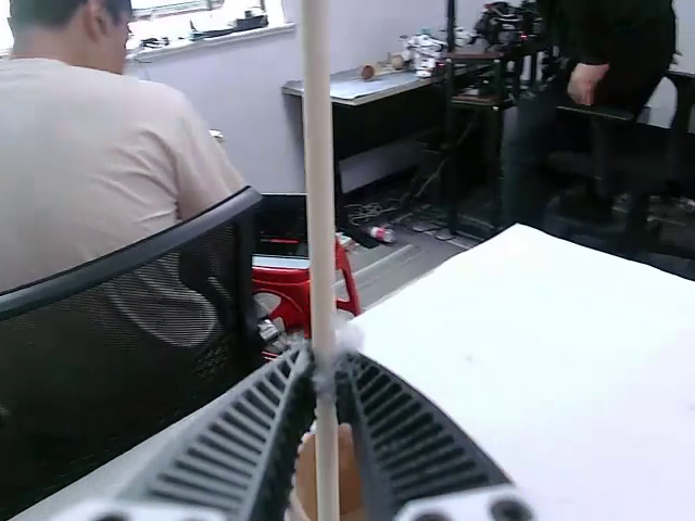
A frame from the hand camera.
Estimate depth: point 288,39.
Approx. 217.6 cm
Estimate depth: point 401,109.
Approx. 252.4 cm
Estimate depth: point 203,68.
Approx. 199.7 cm
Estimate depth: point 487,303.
Approx. 63.1 cm
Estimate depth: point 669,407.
Approx. 45.5 cm
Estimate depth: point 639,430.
Approx. 43.9 cm
